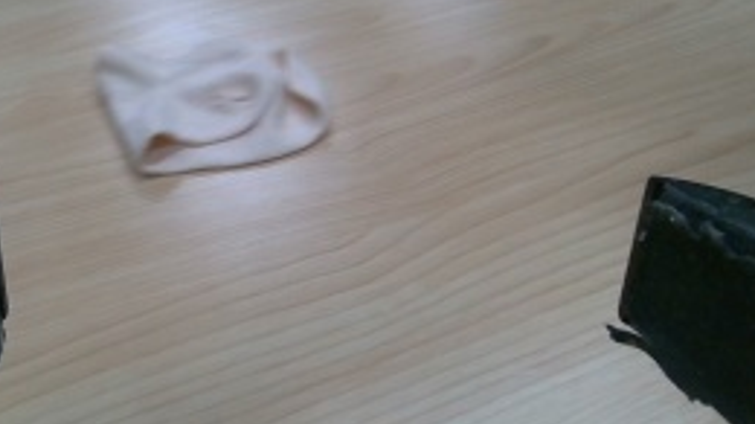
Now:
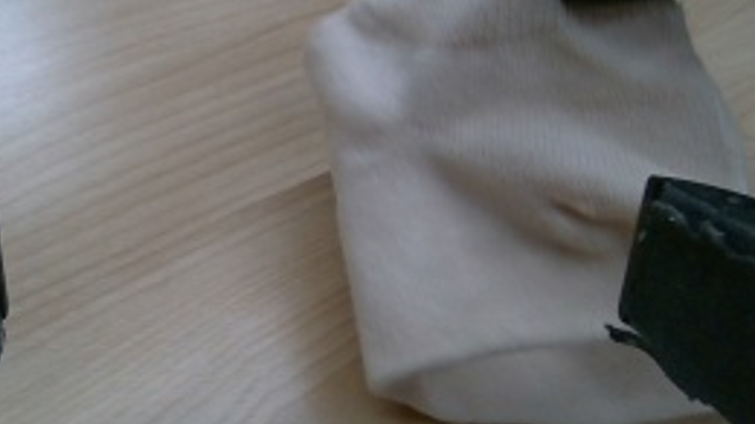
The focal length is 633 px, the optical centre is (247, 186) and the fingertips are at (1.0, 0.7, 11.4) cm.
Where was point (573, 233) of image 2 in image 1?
out of view
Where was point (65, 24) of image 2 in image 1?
[443, 152]
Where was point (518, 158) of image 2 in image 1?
out of view
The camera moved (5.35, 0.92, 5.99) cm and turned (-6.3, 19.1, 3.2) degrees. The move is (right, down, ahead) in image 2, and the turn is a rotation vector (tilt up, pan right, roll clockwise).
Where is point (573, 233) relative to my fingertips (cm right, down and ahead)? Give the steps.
Same point in image 1: out of view, so can't triangulate
Estimated depth ≈ 10.3 cm
Right of the camera = (x - centre x) * depth / focal length = (573 - 247) * 10.3 / 633 = 5.3 cm
Down from the camera = (y - centre y) * depth / focal length = (233 - 186) * 10.3 / 633 = 0.8 cm
From the fingertips = (right, down, depth) - fingertips = (5.3, 0.8, 10.3) - (1.0, 0.7, 11.4) = (4.3, 0.1, -1.1) cm
Between the fingers? maybe
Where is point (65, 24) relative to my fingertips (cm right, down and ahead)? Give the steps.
Same point in image 1: (443, 152)
Lens distortion: small
Corrected for the turn = (443, 152) rotated by (6.3, -19.1, -3.2) degrees = (223, 79)
Disparity in x = 223 - 65 = 158 px
Pixels from centre = 223 - 247 = -24 px
Depth = (focal length * move right - pixels from centre * move ahead) / disparity = (633 * 5.35 - (-24) * 5.99) / 158 = (3386.55 - (-143.76)) / 158 = 3530.31 / 158 = 22.3 cm
Right of the camera = (x - centre x) * depth / focal length = (65 - 247) * 22.3 / 633 = -6.4 cm
Down from the camera = (y - centre y) * depth / focal length = (24 - 186) * 22.3 / 633 = -5.7 cm
From the fingertips = (right, down, depth) - fingertips = (-6.4, -5.7, 22.3) - (1.0, 0.7, 11.4) = (-7.4, -6.4, 10.9) cm
Between the fingers? no
